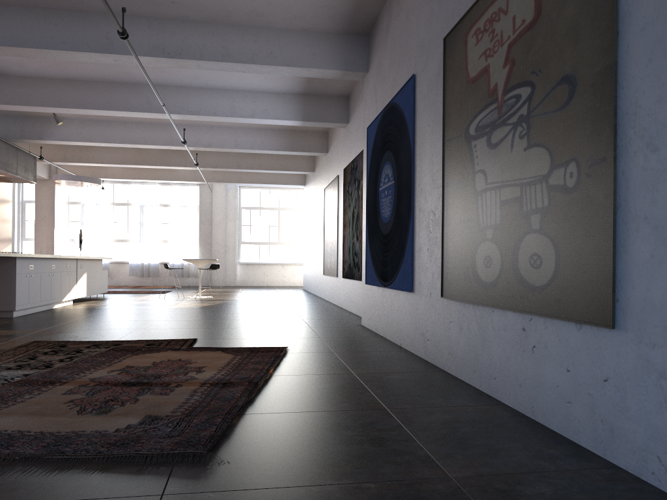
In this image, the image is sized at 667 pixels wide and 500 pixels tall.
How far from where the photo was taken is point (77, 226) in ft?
67.7

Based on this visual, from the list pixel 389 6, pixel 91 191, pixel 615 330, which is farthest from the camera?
pixel 91 191

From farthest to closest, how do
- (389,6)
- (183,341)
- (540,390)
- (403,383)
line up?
(389,6)
(183,341)
(403,383)
(540,390)

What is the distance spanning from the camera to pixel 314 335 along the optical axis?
683 centimetres

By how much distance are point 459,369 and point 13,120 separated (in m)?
12.1

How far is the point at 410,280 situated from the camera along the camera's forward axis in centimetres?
562

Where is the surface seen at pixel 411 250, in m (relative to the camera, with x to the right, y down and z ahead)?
(0.52, -0.12, 5.56)

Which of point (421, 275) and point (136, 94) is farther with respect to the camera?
point (136, 94)

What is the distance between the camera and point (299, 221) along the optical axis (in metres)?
22.3

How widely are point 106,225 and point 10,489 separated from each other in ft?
66.2

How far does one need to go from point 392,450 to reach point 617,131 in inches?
67.7

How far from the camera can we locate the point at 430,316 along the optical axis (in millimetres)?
5016

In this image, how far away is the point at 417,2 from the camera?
5521 mm

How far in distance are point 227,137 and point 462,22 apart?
9705 mm

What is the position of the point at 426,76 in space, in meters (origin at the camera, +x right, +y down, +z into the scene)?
(0.62, -1.68, 5.21)

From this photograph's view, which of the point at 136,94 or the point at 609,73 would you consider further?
the point at 136,94

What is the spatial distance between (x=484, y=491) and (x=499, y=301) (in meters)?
1.62

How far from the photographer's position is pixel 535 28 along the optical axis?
3190mm

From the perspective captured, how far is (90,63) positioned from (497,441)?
8912 mm

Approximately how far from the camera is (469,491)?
2.16 metres

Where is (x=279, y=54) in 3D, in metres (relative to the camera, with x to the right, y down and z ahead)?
(-1.04, -2.76, 7.65)

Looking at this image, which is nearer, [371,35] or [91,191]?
[371,35]

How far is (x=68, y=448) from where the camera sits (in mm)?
2541
